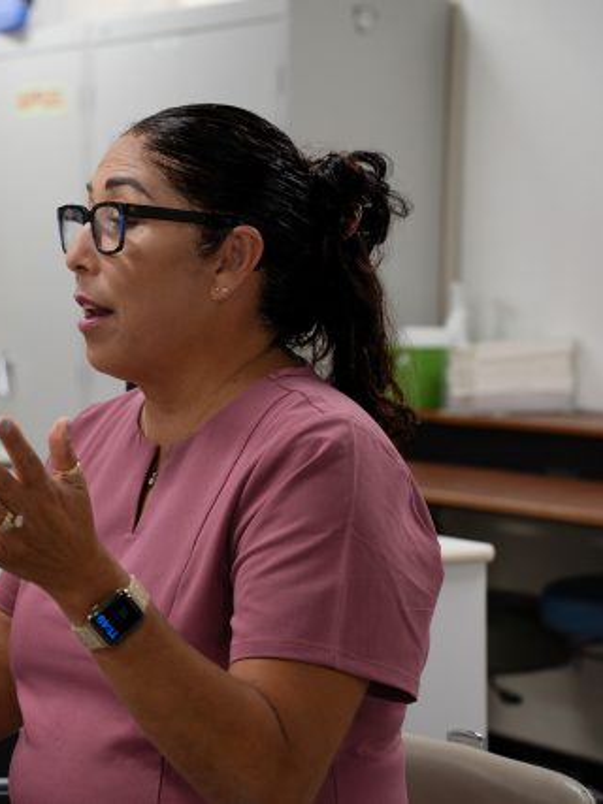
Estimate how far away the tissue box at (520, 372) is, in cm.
387.9
